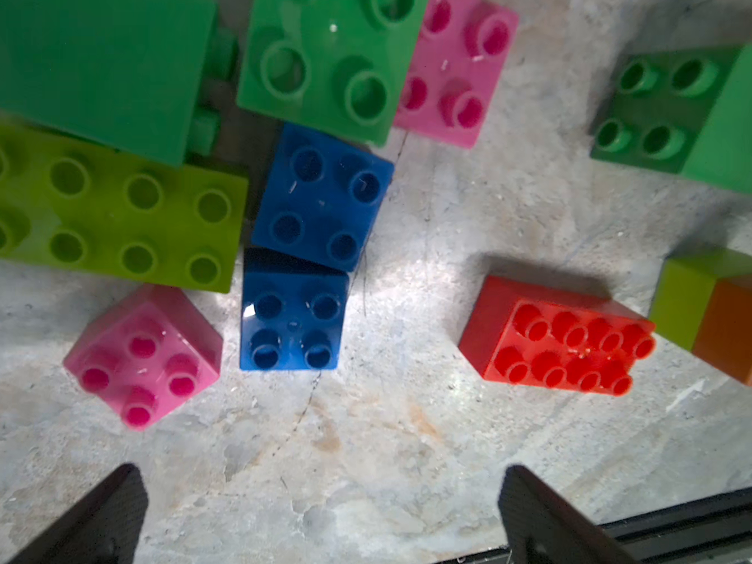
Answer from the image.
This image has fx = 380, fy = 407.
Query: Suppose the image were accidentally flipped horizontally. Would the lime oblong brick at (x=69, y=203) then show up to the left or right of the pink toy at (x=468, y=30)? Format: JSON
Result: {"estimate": "right"}
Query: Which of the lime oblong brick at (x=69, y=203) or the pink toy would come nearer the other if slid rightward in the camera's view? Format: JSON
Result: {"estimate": "the lime oblong brick"}
